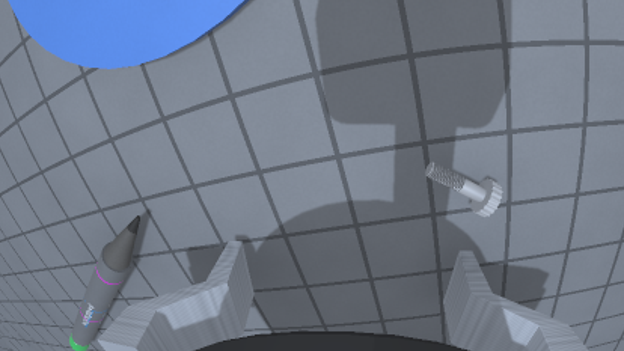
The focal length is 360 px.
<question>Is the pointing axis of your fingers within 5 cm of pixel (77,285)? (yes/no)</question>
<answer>No</answer>
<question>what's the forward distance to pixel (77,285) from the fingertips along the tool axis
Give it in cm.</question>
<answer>Pixel (77,285): 0.7 cm.</answer>
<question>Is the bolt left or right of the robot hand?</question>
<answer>That's right.</answer>
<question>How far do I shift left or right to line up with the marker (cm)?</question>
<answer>9.1 cm to the left, more or less.</answer>
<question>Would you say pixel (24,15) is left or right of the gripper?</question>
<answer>It's left for pixel (24,15).</answer>
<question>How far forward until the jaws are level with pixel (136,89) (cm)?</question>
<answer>Estimated 0.7 cm.</answer>
